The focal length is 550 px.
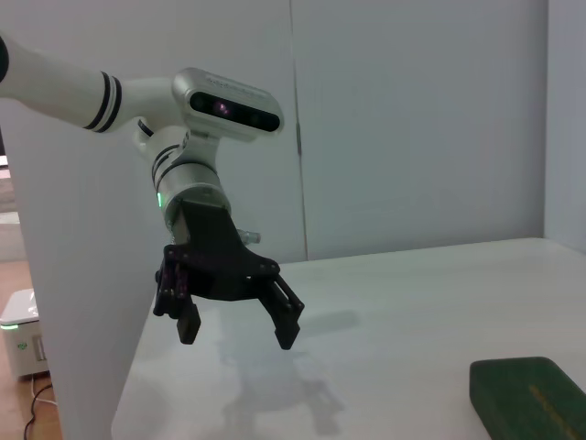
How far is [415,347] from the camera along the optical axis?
539 millimetres

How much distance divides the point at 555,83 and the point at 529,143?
0.096 m

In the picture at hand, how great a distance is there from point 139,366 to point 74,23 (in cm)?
43.4

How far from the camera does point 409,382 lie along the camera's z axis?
1.578 ft

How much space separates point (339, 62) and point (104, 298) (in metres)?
0.462

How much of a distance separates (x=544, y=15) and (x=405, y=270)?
40.6 centimetres

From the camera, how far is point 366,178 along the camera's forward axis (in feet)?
2.647

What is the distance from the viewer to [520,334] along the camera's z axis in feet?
1.844

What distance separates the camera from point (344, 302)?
2.129 ft

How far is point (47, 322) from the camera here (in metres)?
0.786

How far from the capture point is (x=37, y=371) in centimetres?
211.0

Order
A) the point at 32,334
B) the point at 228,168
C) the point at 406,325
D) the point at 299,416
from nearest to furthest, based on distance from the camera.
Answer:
the point at 299,416
the point at 406,325
the point at 228,168
the point at 32,334

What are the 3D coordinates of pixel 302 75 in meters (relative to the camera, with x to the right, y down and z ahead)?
(0.005, -0.197, 0.748)

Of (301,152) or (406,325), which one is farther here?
(301,152)

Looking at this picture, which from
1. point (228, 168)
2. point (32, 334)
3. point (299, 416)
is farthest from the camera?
point (32, 334)

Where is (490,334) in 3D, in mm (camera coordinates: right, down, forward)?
(193, 114, 564)

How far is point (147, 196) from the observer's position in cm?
75.8

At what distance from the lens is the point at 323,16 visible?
2.394 ft

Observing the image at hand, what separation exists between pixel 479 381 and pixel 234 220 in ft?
1.462

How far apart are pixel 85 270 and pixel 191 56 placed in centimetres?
32.6

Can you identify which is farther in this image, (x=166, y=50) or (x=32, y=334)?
(x=32, y=334)

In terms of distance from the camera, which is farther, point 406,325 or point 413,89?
point 413,89

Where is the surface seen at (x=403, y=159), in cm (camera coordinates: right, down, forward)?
(15.2, -9.0, 80.9)
